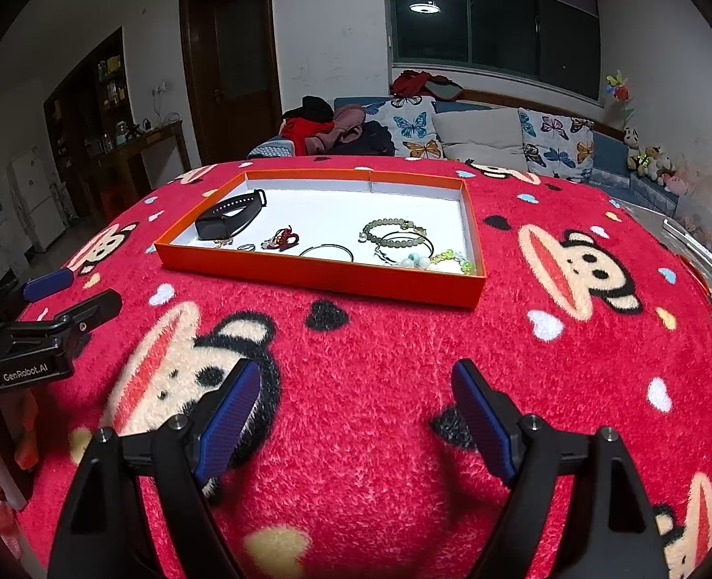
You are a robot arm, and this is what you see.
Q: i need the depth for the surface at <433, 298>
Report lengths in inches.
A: 7.9
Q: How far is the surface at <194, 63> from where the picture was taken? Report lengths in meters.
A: 1.575
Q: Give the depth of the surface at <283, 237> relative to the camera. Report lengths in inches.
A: 10.4
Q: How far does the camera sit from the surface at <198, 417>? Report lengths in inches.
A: 2.9
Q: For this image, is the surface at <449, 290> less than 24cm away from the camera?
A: yep
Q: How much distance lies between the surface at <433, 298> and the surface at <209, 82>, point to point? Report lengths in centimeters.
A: 275.4
